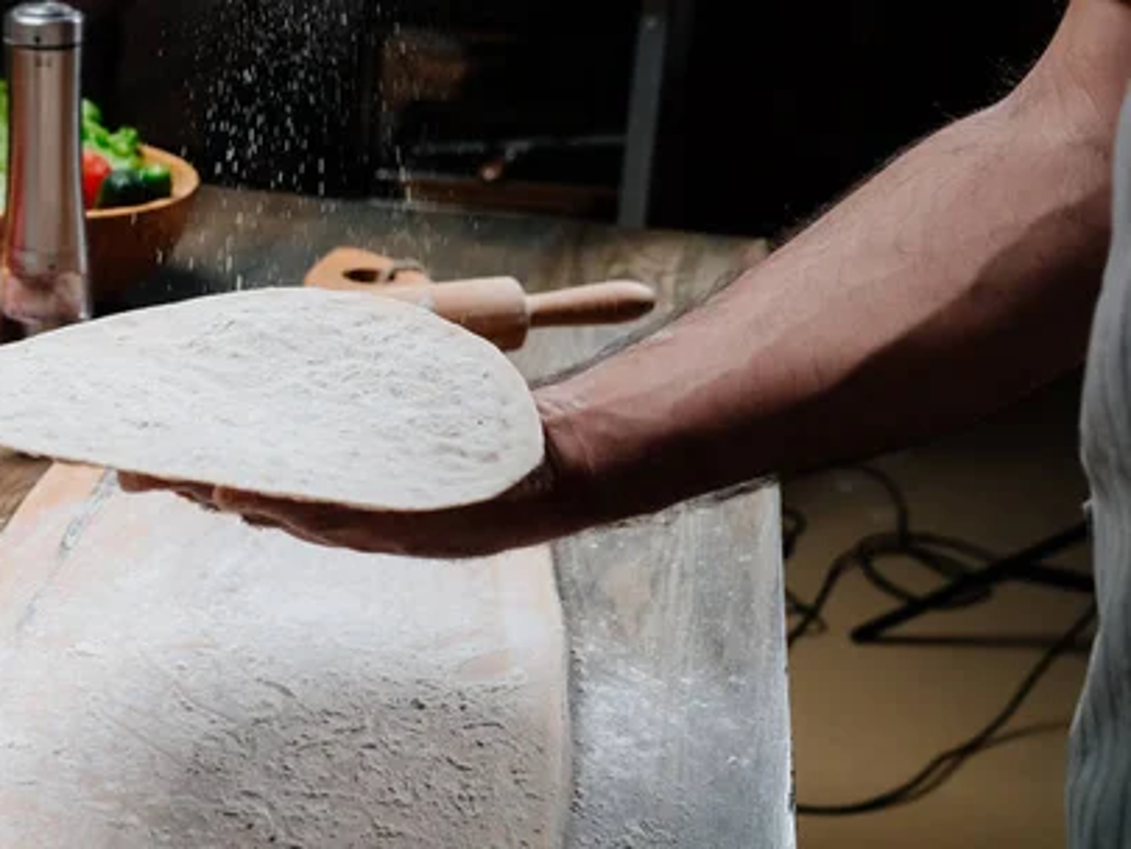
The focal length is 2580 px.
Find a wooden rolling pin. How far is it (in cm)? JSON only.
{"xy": [523, 308], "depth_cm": 152.6}
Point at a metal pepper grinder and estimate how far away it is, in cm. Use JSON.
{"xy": [43, 174], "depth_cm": 153.3}
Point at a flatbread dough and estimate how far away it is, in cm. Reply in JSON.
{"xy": [263, 400], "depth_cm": 122.0}
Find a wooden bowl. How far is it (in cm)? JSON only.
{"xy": [101, 227], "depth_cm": 162.6}
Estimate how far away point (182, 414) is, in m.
1.204
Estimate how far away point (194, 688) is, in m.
1.245
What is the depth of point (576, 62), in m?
2.303
